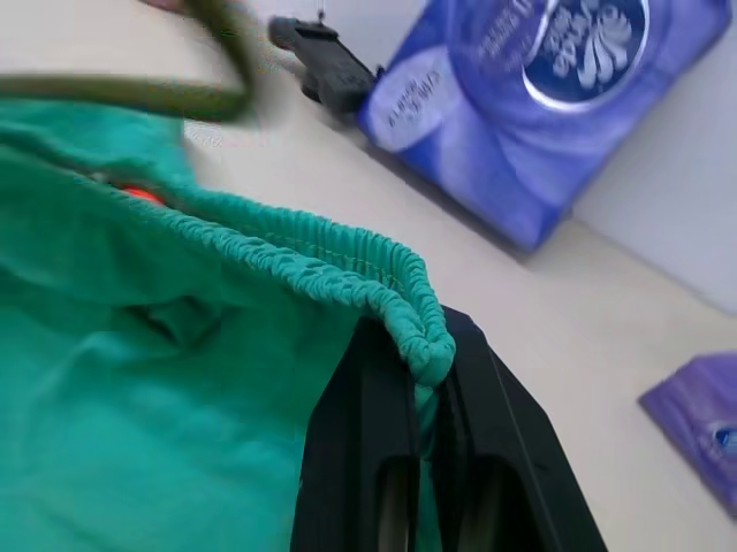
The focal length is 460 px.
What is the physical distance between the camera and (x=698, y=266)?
0.523 meters

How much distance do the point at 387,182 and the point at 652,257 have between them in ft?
1.110

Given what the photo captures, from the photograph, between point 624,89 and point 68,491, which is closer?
point 68,491

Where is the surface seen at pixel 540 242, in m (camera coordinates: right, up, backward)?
(0.167, 0.032, -0.425)

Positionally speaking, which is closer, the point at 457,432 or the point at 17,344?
the point at 457,432

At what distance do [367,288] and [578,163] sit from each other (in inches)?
15.26

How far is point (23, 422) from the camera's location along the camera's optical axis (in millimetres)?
182

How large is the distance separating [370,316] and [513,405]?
27mm

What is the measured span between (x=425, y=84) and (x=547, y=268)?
0.735ft

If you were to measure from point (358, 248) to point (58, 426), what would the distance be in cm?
16.8

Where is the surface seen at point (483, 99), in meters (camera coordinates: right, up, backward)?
(0.115, 0.168, -0.429)

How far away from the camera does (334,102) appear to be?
0.505 metres

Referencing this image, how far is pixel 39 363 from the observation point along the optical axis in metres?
0.193

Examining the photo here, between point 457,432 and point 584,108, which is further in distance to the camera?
point 584,108

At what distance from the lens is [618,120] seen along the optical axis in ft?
1.275

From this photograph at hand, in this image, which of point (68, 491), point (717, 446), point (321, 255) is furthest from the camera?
point (717, 446)

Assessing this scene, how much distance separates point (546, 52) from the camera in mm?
407

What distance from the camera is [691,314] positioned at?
0.498 metres

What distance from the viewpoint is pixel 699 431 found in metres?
0.320

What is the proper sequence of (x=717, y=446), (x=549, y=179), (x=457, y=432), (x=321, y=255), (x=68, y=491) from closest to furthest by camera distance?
(x=457, y=432), (x=321, y=255), (x=68, y=491), (x=717, y=446), (x=549, y=179)

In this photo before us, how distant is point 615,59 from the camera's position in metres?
0.387

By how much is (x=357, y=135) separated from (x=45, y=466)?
459 millimetres

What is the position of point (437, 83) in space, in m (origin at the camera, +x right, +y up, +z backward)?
(0.074, 0.191, -0.446)
